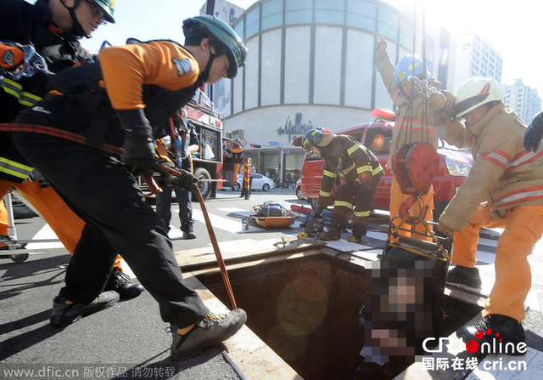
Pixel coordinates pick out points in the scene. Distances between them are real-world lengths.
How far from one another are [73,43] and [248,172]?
7.91 metres

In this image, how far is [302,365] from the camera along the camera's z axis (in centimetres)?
312

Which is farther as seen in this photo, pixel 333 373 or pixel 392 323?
pixel 333 373

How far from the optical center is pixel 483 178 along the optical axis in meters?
1.64

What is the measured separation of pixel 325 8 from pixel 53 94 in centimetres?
3350

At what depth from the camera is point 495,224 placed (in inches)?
78.1

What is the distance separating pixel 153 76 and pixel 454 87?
2088 inches

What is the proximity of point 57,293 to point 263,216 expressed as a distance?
317 centimetres

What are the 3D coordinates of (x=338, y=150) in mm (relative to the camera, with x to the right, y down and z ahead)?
(921, -545, 3789)

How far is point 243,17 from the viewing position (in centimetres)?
3369

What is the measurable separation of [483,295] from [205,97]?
18.3 feet

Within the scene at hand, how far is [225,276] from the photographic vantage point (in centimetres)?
163

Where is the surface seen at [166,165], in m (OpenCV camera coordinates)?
(-0.60, -0.14, 1.58)

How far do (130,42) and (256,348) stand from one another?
1.55 metres

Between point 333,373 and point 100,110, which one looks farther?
point 333,373

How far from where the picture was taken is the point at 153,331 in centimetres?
148

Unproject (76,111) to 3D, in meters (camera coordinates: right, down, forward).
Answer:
(-0.94, -0.38, 1.33)

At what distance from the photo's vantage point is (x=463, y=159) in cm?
462

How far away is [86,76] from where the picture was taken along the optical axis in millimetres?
1293

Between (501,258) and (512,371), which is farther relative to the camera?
(501,258)

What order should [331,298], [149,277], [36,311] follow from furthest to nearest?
[331,298], [36,311], [149,277]

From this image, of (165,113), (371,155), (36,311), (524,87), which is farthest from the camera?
(524,87)

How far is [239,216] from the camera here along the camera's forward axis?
6.05 m
